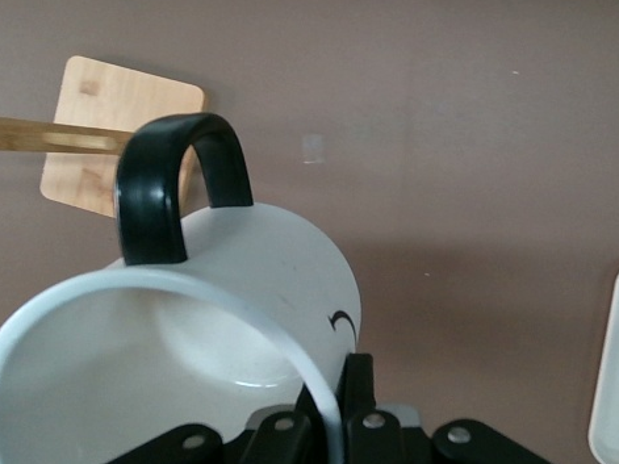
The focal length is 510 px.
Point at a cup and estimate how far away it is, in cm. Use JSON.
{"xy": [226, 309], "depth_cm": 12.7}
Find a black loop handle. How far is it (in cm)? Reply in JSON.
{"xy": [147, 204], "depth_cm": 12.7}
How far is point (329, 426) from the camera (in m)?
0.13
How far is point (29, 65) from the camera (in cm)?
56.0
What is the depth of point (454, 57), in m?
0.51
